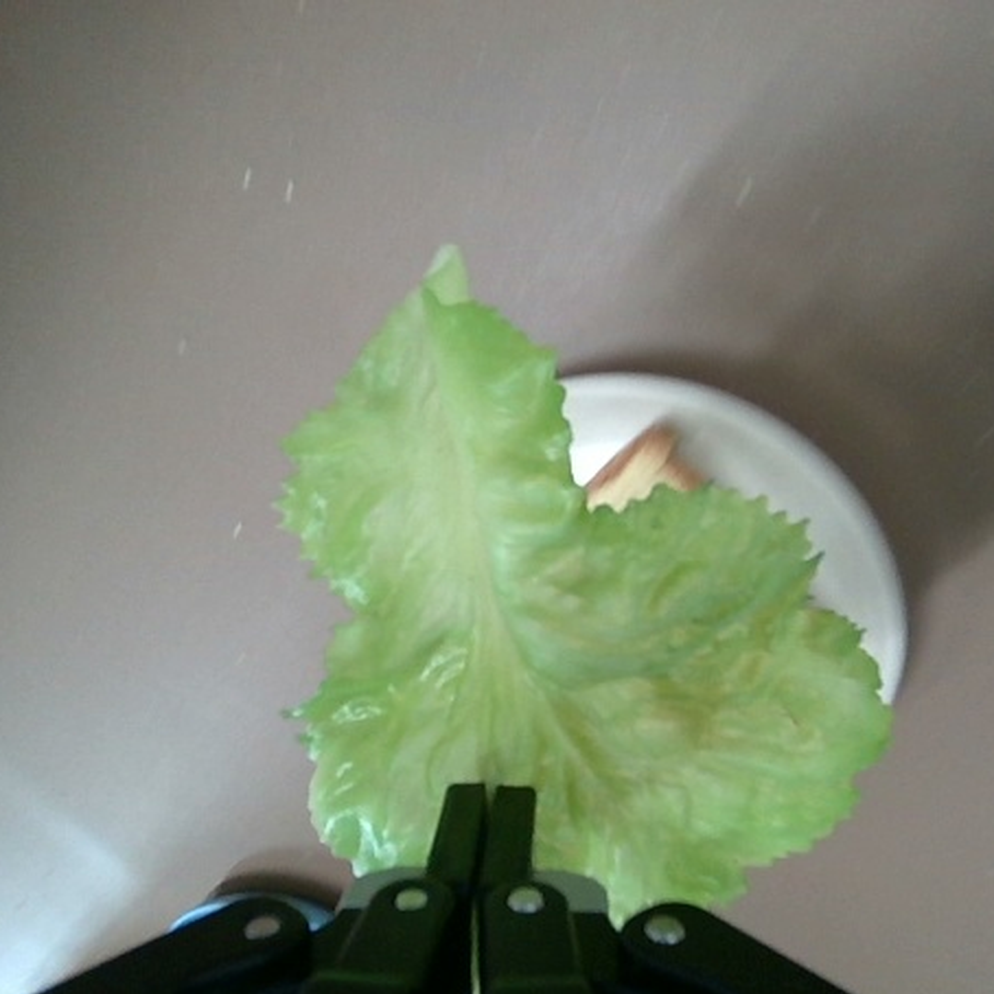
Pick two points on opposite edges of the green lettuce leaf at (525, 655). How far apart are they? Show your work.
True span ~ 12.0 cm
Endpoints: (297, 473), (776, 855)
Apparent span = sqrt((776 - 297)**2 + (855 - 473)**2) = 613 px
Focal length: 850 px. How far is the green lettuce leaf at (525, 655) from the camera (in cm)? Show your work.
Distance = focal length * true span / apparent span = 850 * 12.0 / 613 = 16.6 cm
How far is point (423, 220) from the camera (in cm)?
31.3
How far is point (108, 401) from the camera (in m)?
0.40
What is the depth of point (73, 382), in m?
0.40
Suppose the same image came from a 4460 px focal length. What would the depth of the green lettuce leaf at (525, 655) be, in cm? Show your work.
Distance = focal length * true span / apparent span = 4460 * 12.0 / 613 = 87.3 cm
